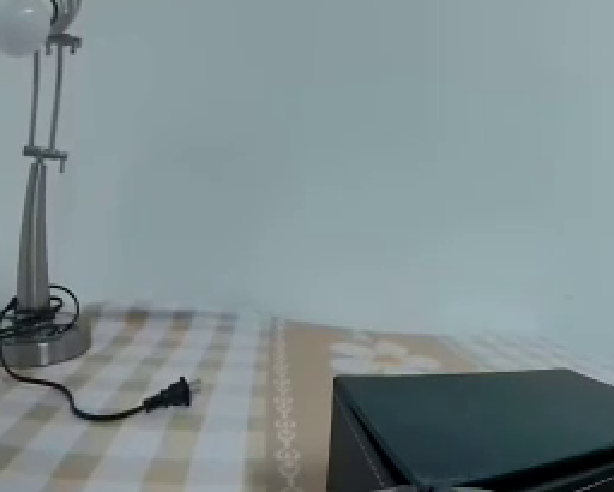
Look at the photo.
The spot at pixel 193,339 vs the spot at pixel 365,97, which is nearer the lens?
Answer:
spot at pixel 193,339
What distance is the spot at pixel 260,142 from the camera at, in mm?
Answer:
663
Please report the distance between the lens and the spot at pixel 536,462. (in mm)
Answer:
104
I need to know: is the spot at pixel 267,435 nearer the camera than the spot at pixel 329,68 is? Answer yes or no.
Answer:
yes
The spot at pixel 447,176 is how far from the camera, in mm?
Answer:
702
